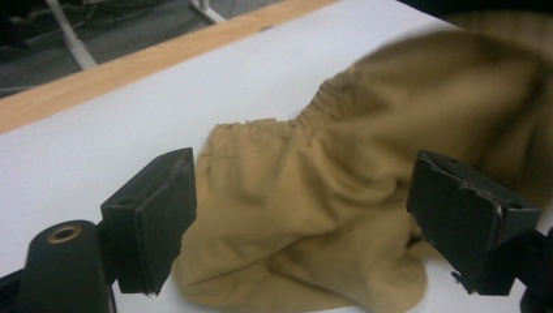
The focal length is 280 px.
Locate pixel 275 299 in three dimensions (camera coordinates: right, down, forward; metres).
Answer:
(-0.001, 0.107, 0.212)

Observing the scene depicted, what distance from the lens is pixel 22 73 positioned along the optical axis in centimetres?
135.0

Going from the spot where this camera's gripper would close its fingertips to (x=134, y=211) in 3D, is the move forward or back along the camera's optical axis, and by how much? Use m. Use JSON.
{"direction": "back", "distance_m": 0.050}

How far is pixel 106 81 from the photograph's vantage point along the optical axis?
0.397 m

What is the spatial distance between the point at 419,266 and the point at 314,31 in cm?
37.9

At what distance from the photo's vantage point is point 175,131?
12.31 inches

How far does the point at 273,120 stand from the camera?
322 mm

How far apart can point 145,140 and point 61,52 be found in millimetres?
1599

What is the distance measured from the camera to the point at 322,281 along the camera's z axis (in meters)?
0.215

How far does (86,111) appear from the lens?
1.080 feet

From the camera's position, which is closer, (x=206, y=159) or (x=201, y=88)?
(x=206, y=159)

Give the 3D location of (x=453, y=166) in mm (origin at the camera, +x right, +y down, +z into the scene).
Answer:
(52, 3, 83)

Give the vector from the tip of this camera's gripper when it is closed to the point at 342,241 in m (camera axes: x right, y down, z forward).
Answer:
(0.042, 0.059, 0.107)

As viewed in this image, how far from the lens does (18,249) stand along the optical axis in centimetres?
22.7

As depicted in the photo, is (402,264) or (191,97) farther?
(191,97)

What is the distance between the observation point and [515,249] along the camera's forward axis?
6.5 centimetres

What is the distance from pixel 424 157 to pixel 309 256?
0.156 metres

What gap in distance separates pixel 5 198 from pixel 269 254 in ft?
0.800

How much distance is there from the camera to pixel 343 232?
0.223 m

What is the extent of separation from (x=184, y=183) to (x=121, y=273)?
0.029 meters

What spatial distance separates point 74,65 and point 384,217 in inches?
66.22

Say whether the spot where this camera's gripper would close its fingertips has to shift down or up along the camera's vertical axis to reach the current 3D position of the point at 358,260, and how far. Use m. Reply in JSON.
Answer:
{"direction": "down", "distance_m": 0.071}

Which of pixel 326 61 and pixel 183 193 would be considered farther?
pixel 326 61

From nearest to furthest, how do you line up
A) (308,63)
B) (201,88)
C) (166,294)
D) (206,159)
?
1. (166,294)
2. (206,159)
3. (201,88)
4. (308,63)

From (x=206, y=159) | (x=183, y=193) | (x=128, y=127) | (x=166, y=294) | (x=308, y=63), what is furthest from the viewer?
(x=308, y=63)

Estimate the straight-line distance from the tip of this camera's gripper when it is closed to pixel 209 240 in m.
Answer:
0.138

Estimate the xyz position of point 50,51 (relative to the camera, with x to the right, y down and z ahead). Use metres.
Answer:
(-1.181, -0.550, 1.465)
